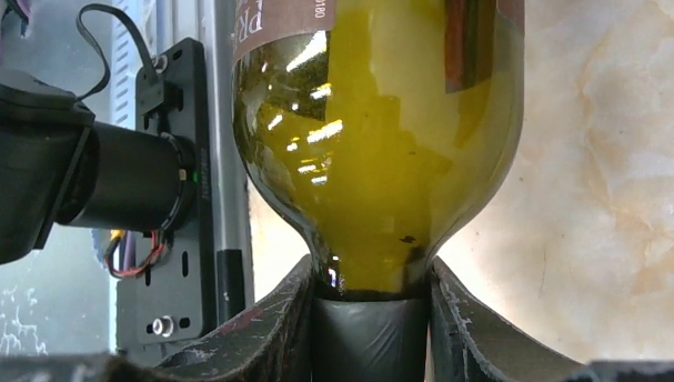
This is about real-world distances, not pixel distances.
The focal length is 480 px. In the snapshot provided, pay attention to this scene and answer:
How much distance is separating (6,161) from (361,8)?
193 millimetres

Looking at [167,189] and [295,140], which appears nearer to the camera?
[295,140]

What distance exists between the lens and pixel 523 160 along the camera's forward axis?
0.188 meters

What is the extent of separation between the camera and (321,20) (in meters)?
0.102

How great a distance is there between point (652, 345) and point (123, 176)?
268mm

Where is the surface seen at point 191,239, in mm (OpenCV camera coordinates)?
(-88, 30, 303)

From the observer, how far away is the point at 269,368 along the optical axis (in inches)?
2.68

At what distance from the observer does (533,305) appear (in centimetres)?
17.8

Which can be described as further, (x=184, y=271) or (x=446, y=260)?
(x=184, y=271)

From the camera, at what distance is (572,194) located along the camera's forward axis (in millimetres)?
174

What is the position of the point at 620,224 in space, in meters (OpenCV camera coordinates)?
(0.101, 0.012, 0.162)

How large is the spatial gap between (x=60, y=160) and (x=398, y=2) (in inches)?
8.05

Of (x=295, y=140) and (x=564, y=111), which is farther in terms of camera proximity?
(x=564, y=111)

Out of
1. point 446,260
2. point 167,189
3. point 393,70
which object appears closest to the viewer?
point 393,70

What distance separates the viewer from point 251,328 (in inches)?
3.55

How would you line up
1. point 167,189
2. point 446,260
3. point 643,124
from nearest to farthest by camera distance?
point 643,124
point 446,260
point 167,189

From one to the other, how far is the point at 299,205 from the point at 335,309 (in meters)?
0.025

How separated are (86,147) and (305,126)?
209 millimetres

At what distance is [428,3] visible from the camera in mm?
98

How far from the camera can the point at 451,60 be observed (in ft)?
0.327

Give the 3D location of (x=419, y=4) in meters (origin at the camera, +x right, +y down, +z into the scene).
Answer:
(0.017, -0.038, 0.098)

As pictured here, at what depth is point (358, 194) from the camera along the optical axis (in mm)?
104

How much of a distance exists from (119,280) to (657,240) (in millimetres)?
339
